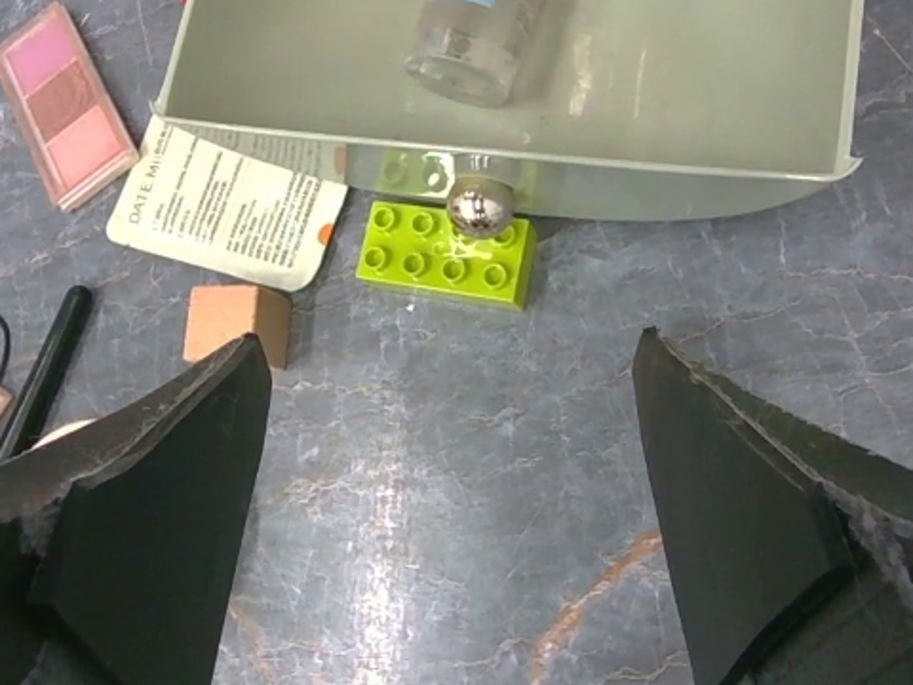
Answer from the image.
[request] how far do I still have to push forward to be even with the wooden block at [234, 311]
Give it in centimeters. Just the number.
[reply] 10.4
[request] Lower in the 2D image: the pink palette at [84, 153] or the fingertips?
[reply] The fingertips.
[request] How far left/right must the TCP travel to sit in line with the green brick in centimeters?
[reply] 1.1 left
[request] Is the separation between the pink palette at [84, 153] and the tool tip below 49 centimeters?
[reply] Yes.
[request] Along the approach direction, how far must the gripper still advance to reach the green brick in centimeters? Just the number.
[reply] 11.4
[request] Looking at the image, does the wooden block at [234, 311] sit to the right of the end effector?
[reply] No.
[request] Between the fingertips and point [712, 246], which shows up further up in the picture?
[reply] Point [712, 246].
